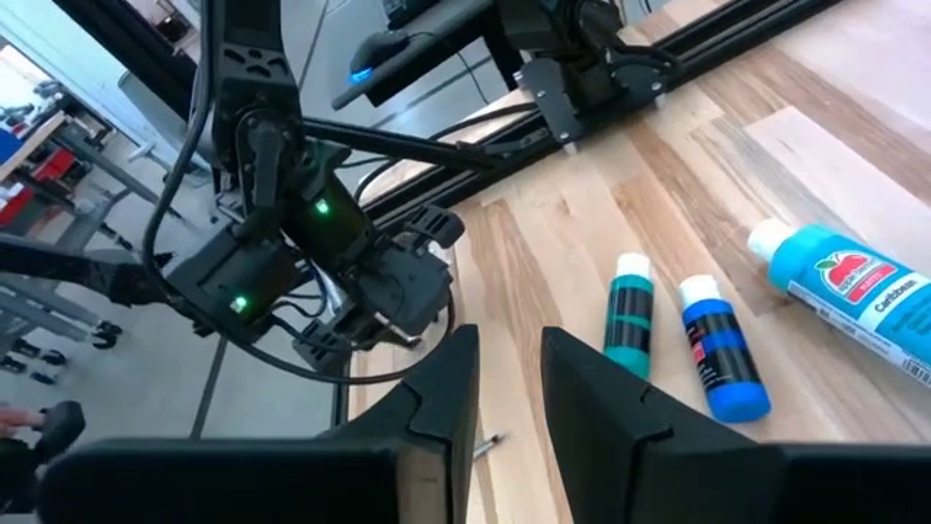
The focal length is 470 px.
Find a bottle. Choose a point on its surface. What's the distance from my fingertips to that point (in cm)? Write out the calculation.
Where the fingertips would meet: pixel (511, 345), depth: about 10.9 cm
Bottle: pixel (864, 291), depth: about 26.5 cm
Forward = object depth - fingertip depth = 26.5 - 10.9 = 15.6 cm
Right of the fingertips: about 21.6 cm
Down from the fingertips: about -0.3 cm
Straight-line distance = sqrt(forward^2 + right^2 + down^2) = sqrt(15.6^2 + 21.6^2 + (-0.3)^2) = 26.6 cm
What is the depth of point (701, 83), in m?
0.50
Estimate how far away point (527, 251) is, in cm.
48.2
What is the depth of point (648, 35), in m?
0.60
